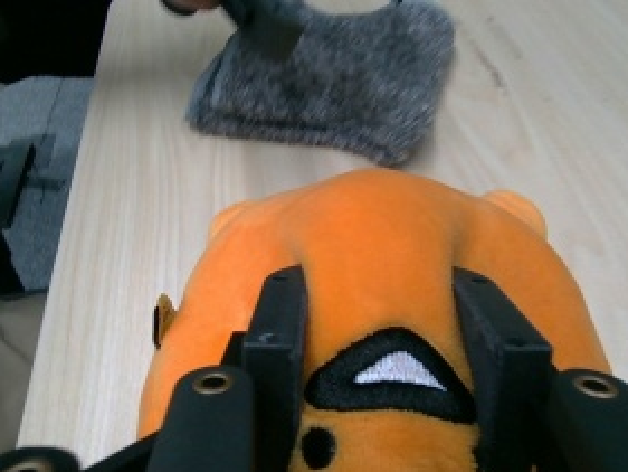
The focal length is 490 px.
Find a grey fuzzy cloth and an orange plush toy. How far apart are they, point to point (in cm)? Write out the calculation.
Grey fuzzy cloth: at (345, 77), depth ≈ 26.1 cm
Orange plush toy: at (389, 278), depth ≈ 8.6 cm
Difference across the image ≈ 10.5 cm
Depth difference = 26.1 - 8.6 = 17.5 cm
Total distance = √(difference across the image² + depth difference²) = √(10.5² + 17.5²) = 20.4 cm
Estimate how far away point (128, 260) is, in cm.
23.5
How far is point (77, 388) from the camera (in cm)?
19.6
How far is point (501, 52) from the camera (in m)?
0.332
